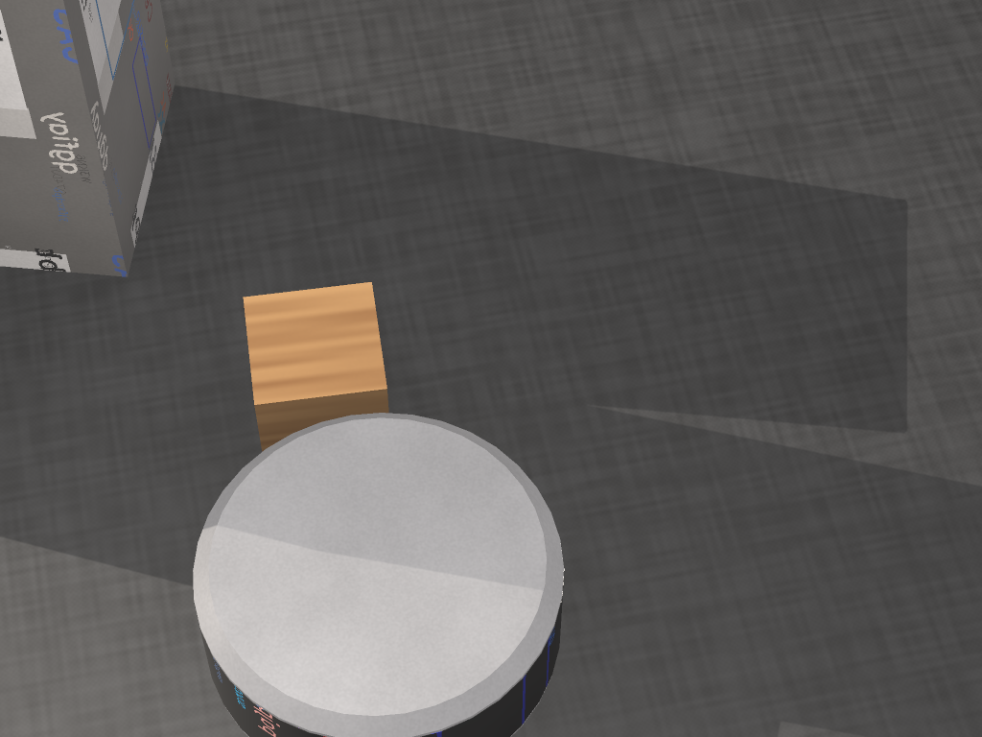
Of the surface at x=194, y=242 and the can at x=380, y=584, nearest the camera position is the can at x=380, y=584.
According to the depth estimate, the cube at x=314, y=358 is 538 mm from the camera.
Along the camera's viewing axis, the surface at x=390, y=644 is 492 mm out.
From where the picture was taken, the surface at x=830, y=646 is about 530 mm away.
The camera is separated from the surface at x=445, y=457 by 519 mm.
